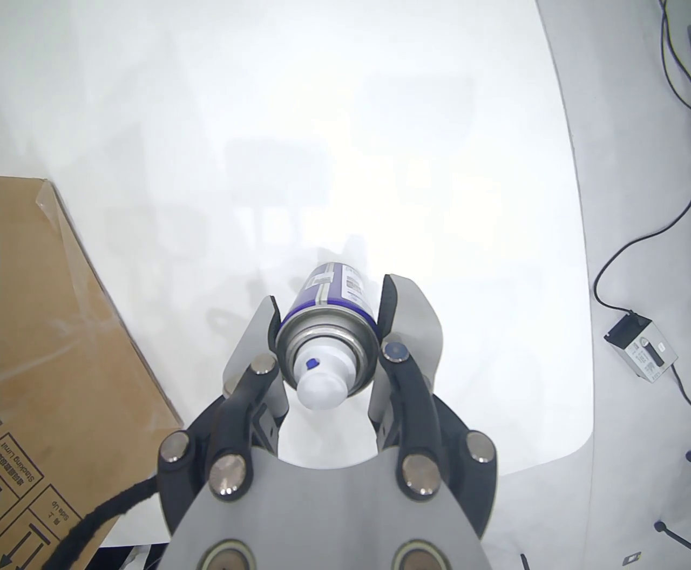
[INFO] depth of the spray can located at column 328, row 323 (centimetres): 9.8
[INFO] the point at column 204, row 240 camera depth (centimetres): 18.7
[INFO] range to the point at column 67, row 80 (centimetres): 15.6
